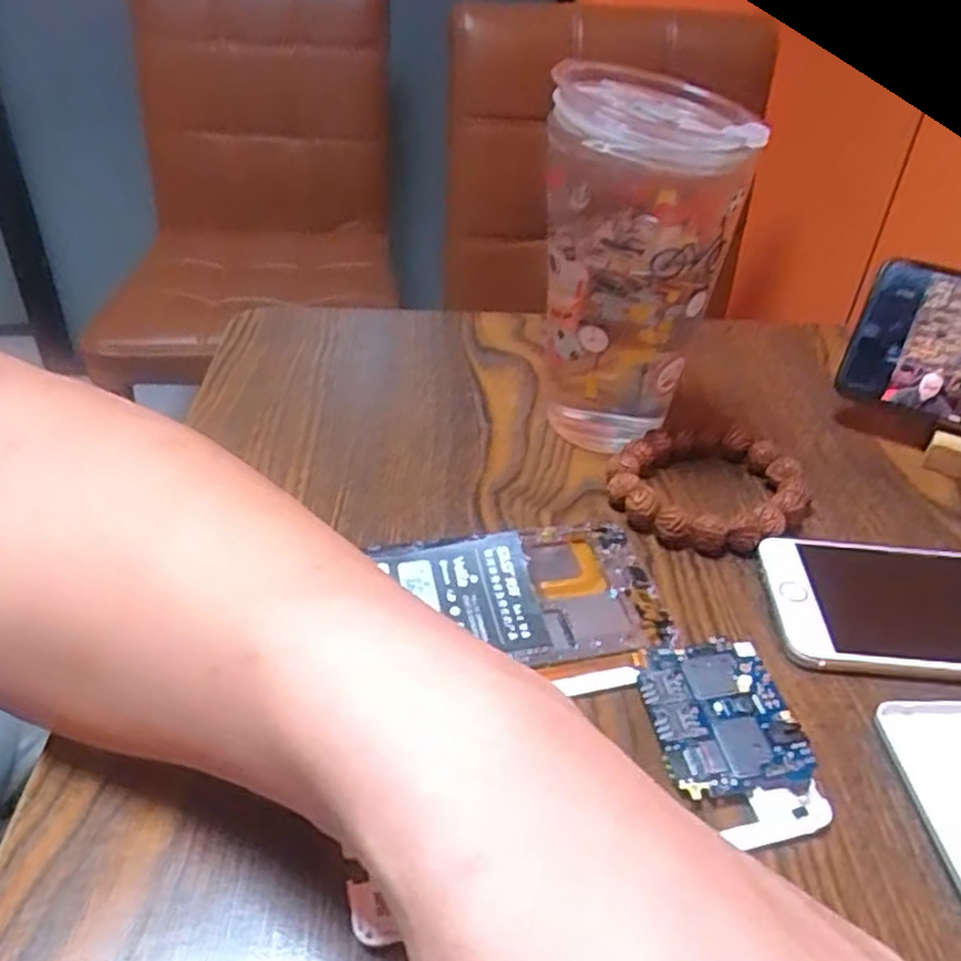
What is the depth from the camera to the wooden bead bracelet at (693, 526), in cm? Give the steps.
Edges: (605, 491), (810, 497)
True span across the line of sight ≈ 9.2 cm
Apparent span = √((810 - 605)² + (497 - 491)²) = 205 px
Focal length ≈ 800 px
Distance = focal length × true span / apparent span = 800 × 9.2 / 205 = 35.9 cm
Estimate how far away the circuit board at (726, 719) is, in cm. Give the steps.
Edges: (655, 737), (808, 738)
True span across the line of sight ≈ 5.0 cm
Apparent span = √((808 - 655)² + (738 - 737)²) = 153 px
Distance = focal length × true span / apparent span = 800 × 5.0 / 153 = 26.1 cm
